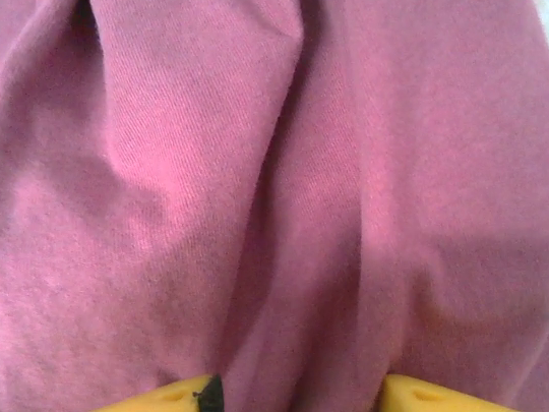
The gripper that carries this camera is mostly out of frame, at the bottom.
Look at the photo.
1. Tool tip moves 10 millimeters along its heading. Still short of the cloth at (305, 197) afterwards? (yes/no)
Yes
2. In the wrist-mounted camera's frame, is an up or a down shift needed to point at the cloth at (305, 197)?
Up
